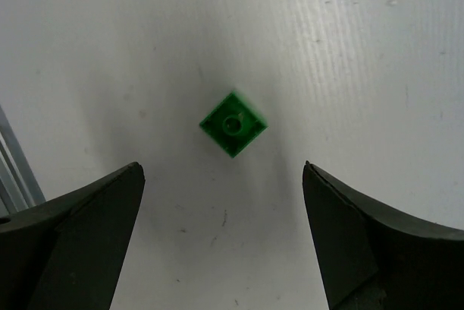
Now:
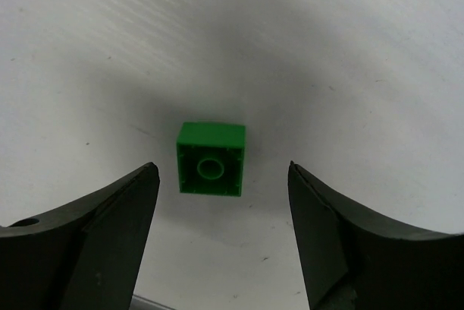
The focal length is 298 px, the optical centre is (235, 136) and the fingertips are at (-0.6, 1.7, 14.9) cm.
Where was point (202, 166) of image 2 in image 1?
[225, 124]
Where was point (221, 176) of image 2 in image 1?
[239, 133]
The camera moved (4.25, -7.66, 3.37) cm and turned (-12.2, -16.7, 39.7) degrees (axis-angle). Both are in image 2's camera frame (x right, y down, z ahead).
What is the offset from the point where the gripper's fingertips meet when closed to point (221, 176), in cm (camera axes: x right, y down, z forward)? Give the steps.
In image 1: (239, 133)
Lens distortion: small
With the camera's turn undone = (239, 133) rotated by (12.2, 16.7, -39.7) degrees = (298, 39)
Disparity in y = 39 - 176 = -137 px
Pixels from centre = 39 - 136 = -97 px
Depth = (focal length · move down - pixels from centre · move ahead) / disparity = (298 · (-7.66) - (-97) · 3.37) / (-137) = (-2282.68 - (-326.89)) / (-137) = -1955.79 / (-137) = 14.3 cm
Right of the camera = (x - centre x) · depth / focal length = (221 - 235) · 14.3 / 298 = -0.7 cm
Down from the camera = (y - centre y) · depth / focal length = (176 - 136) · 14.3 / 298 = 1.9 cm
Offset = (right, down, depth) - fingertips = (-0.7, 1.9, 14.3) - (-0.6, 1.7, 14.9) = (-0.1, 0.2, -0.6) cm
Between the fingers? yes
